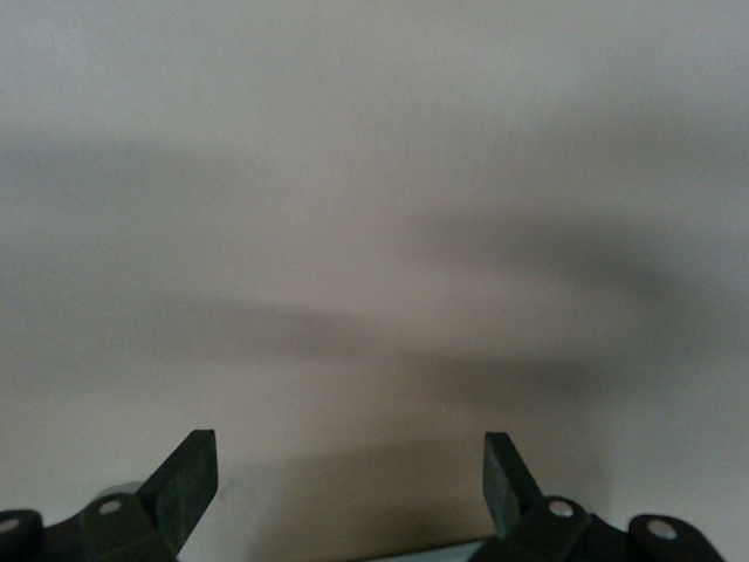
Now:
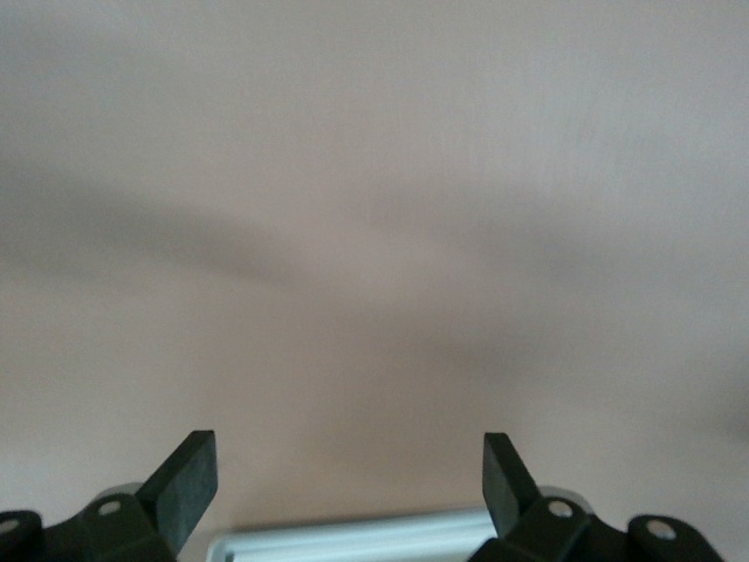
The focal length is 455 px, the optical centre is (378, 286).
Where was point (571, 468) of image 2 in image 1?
[678, 466]
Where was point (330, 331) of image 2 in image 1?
[319, 310]
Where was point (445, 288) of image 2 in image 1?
[455, 233]
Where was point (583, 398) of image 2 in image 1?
[676, 365]
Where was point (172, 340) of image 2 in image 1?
[135, 342]
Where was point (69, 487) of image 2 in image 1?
hidden
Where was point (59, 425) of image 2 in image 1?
[30, 461]
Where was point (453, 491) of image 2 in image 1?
hidden
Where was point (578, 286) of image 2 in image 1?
[638, 206]
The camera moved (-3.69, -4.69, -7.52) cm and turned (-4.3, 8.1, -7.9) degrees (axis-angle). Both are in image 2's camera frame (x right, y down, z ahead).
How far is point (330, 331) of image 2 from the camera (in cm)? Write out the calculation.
Same point in image 1: (319, 310)
Lens distortion: small
Without the rotation = (319, 310) rotated by (4.3, -8.1, 7.9) degrees = (252, 263)
Disparity in x = 252 − 330 = -78 px
Pixels from centre = 252 − 378 = -126 px
Depth = (focal length × move right − pixels from centre × move ahead) ÷ disparity = (455 × (-3.69) − (-126) × (-7.52)) ÷ (-78) = (-1678.95 − 947.52) ÷ (-78) = -2626.47 ÷ (-78) = 33.7 cm
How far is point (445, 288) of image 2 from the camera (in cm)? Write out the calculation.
Same point in image 1: (455, 233)
Lens distortion: small
Without the rotation = (455, 233) rotated by (4.3, -8.1, 7.9) degrees = (399, 206)
Disparity in y = 206 − 288 = -82 px
Pixels from centre = 206 − 286 = -80 px
Depth = (focal length × move down − pixels from centre × move ahead) ÷ disparity = (455 × (-4.69) − (-80) × (-7.52)) ÷ (-82) = (-2133.95 − 601.6) ÷ (-82) = -2735.55 ÷ (-82) = 33.4 cm
